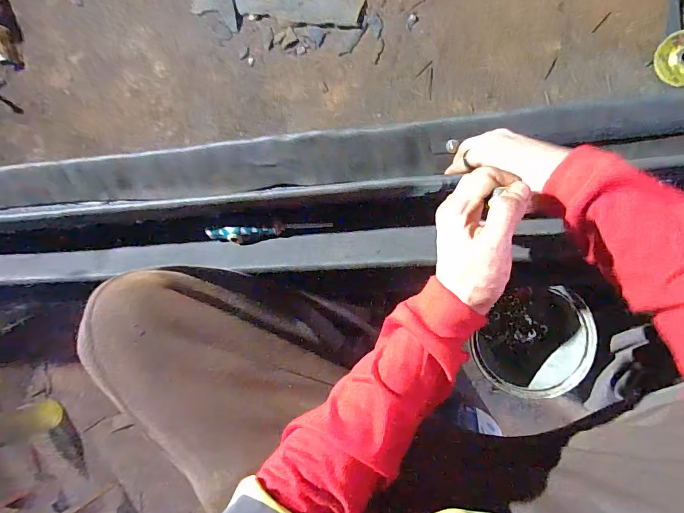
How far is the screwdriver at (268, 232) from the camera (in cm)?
48.0
